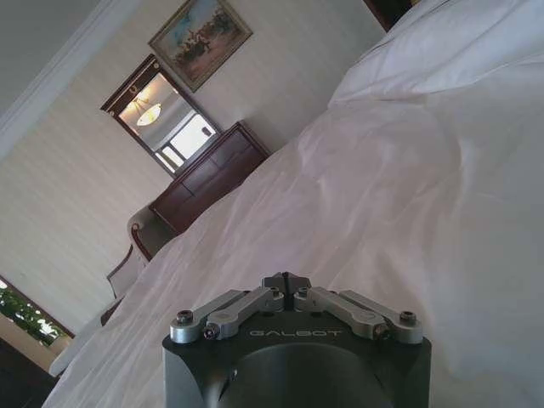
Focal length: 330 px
the spot at (500, 48) distance from lens: 0.383 metres
measured depth of the spot at (61, 336): 4.371 metres
distance between the spot at (62, 298) and the spot at (414, 127): 4.380 metres
farthest of the spot at (181, 206) and the spot at (62, 298): the spot at (62, 298)
the spot at (414, 127) depth (from camera): 0.481 metres
the spot at (437, 94) depth: 0.553 metres
distance from camera to the spot at (423, 23): 0.609 metres
